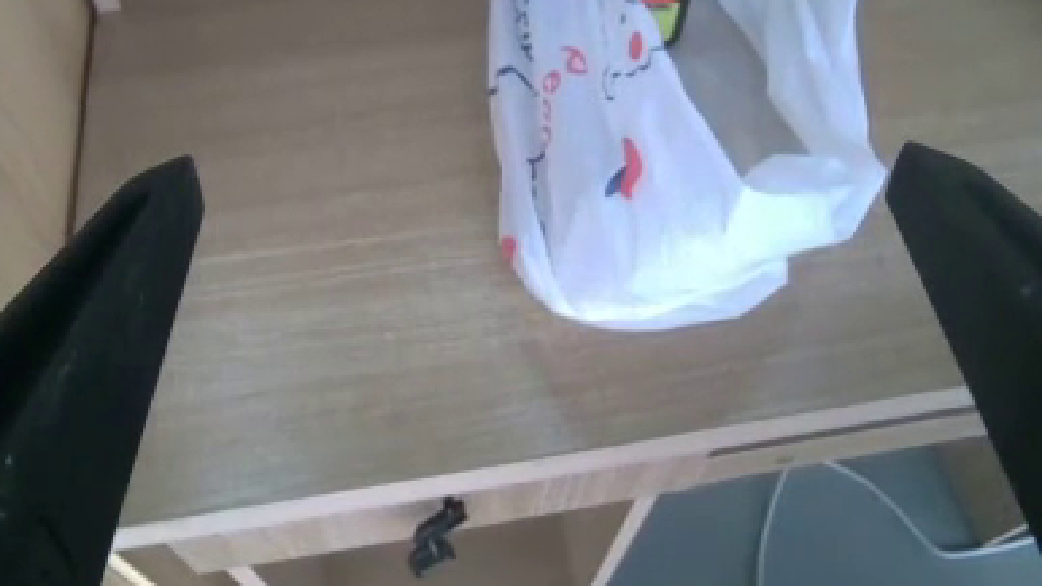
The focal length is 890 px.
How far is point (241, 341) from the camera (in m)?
0.425
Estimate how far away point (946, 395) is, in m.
0.410
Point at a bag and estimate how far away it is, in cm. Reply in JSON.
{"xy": [678, 184], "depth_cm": 32.5}
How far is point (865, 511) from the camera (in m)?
1.047
